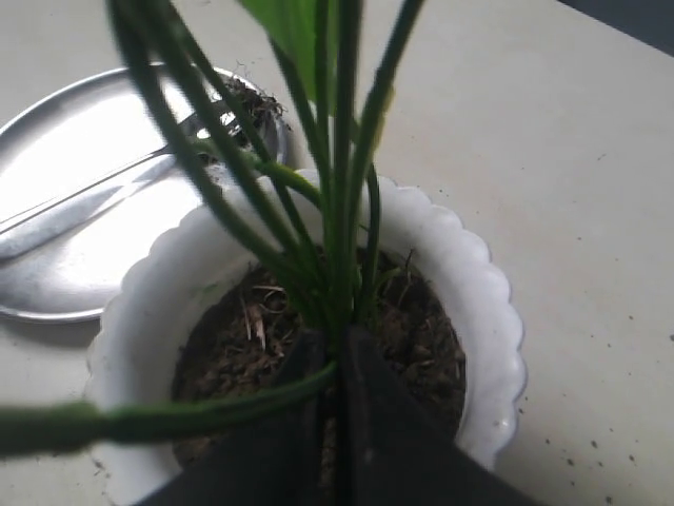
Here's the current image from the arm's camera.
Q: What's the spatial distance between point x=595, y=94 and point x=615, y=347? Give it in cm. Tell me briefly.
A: roughly 14.7 centimetres
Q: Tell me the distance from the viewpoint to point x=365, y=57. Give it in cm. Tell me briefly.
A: 33.9 centimetres, roughly.
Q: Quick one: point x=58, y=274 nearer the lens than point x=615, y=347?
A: No
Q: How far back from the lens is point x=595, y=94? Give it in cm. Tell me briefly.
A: Around 28.5 centimetres.
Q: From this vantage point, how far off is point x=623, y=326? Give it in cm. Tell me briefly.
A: I'd estimate 21.1 centimetres.
